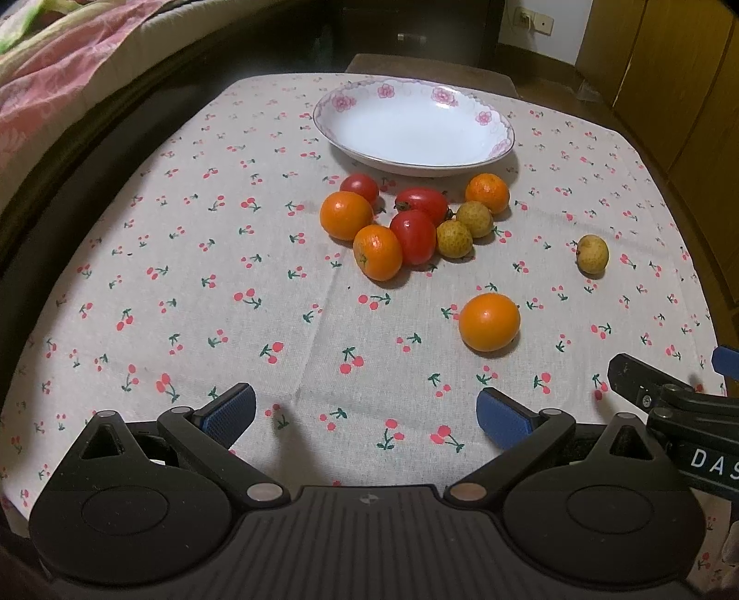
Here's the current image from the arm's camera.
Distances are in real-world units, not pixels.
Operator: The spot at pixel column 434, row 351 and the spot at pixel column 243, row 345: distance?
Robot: 11.2 centimetres.
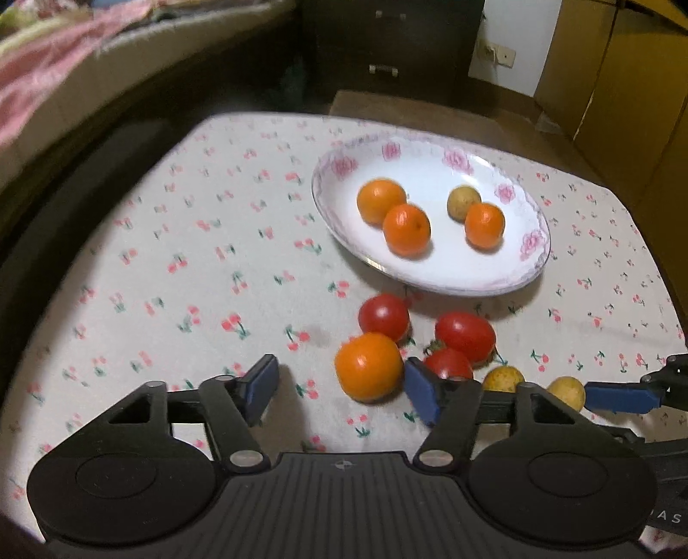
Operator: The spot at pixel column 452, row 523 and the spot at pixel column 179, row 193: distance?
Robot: 29.4 centimetres.
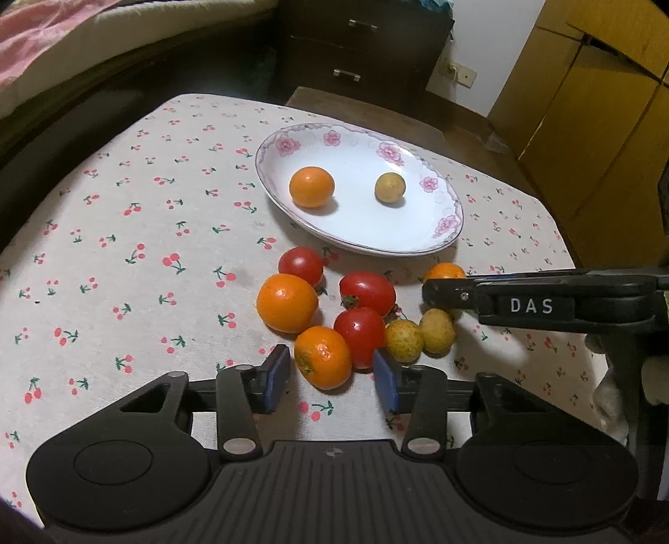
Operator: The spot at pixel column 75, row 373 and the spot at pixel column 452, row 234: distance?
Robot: 28.0 centimetres.
